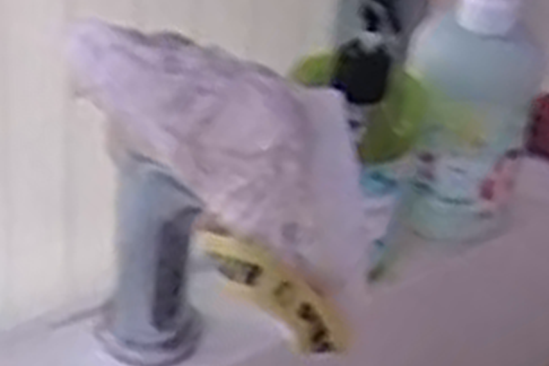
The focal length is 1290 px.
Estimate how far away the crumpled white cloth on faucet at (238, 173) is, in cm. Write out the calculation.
Edges: (68, 35), (364, 221)
Actual size ≈ 15.1 cm
Apparent size = sqrt((364 - 68)^2 + (221 - 35)^2) = 350 px
Depth = focal length * actual size / apparent size = 1290 * 15.1 / 350 = 55.7 cm
